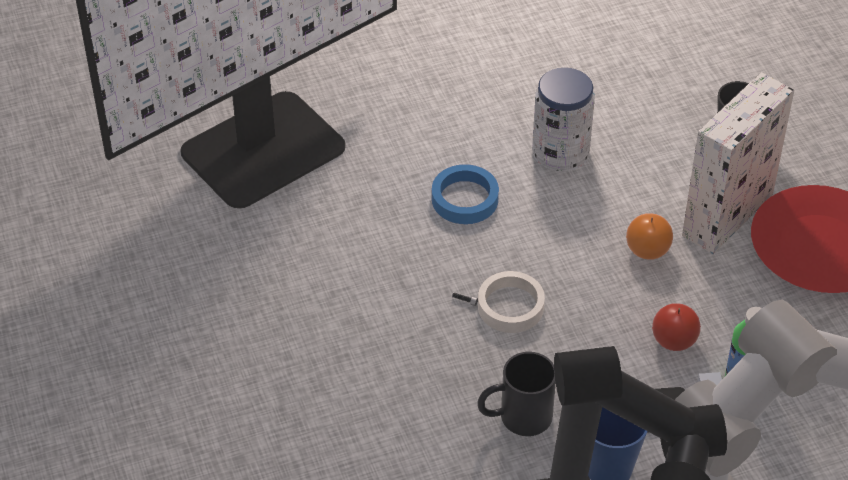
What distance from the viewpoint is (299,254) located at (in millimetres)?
2757

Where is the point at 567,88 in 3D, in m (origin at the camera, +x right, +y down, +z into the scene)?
(0.215, -0.227, 2.780)

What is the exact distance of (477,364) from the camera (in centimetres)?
262.1

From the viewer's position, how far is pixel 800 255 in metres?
2.749

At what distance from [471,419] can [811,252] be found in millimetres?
592

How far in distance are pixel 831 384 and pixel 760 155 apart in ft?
1.606

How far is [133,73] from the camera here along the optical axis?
2.598 metres

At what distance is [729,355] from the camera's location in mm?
2560

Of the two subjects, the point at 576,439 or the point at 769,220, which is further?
the point at 769,220

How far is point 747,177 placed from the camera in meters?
2.699

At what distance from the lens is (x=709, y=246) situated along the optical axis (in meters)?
2.749

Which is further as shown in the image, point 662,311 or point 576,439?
point 662,311

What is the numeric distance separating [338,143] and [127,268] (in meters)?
0.393

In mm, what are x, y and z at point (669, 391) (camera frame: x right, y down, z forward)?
(342, 211, 2579)

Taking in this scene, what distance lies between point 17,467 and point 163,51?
0.611 metres

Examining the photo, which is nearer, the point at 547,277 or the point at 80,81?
the point at 547,277

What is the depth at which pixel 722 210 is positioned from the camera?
268.6 centimetres

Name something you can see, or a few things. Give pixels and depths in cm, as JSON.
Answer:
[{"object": "box", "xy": [736, 162], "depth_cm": 262.9}]
